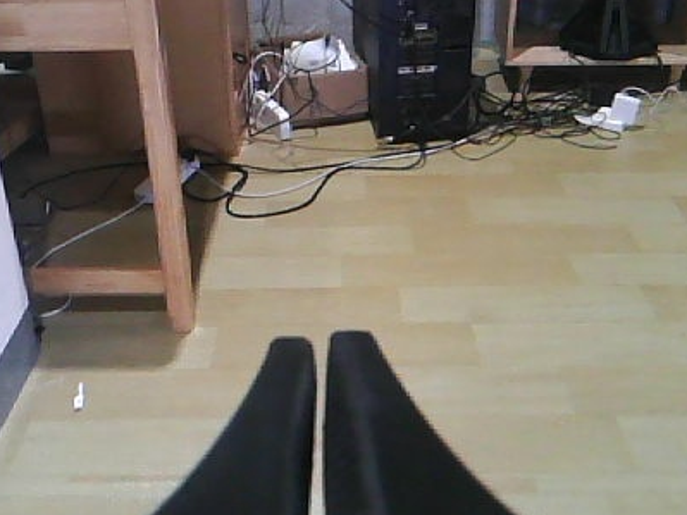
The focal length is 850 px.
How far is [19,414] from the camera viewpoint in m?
1.471

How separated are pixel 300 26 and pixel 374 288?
1358 millimetres

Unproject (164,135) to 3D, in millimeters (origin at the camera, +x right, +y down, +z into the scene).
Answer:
(-306, -209, 1437)

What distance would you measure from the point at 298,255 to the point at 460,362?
0.480 meters

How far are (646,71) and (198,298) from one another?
1.698 meters

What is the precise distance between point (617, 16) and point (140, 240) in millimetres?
1567

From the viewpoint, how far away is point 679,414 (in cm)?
145.3

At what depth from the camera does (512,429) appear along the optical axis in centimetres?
142.6

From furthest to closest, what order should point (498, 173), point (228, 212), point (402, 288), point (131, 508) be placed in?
point (498, 173)
point (228, 212)
point (402, 288)
point (131, 508)

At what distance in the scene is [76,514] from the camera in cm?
129.1

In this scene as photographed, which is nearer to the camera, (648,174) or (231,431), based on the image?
(231,431)

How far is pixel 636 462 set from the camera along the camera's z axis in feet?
4.473

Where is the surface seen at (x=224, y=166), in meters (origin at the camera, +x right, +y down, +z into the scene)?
(-0.320, -0.245, 2.277)

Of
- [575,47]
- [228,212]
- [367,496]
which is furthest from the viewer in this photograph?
[575,47]

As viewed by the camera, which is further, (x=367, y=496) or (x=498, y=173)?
(x=498, y=173)

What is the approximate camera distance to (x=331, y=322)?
5.494 ft

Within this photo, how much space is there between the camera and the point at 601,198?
2.087m

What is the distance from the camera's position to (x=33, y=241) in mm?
1938

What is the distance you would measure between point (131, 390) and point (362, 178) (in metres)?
0.918

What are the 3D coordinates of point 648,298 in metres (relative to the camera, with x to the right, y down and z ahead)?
(0.604, 0.080, 1.726)

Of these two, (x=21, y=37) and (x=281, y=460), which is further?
(x=21, y=37)

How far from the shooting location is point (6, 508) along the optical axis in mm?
1301

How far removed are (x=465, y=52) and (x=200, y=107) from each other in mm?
723
